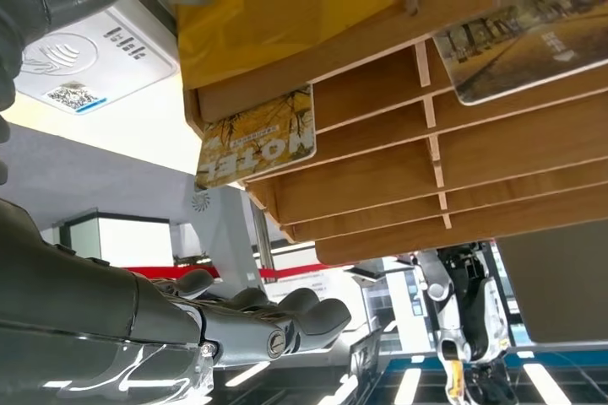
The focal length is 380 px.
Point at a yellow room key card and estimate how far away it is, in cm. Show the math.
Position in the image: (257, 141)
Opposite edges: (199, 161), (313, 119)
Span in the image = √((313 − 199)² + (161 − 119)²) = 121 px
True span ≈ 5.5 cm
Distance = focal length × true span ÷ span in the image = 380 × 5.5 ÷ 121 = 17.3 cm
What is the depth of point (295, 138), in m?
0.148
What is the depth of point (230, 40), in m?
0.180
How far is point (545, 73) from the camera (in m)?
0.114
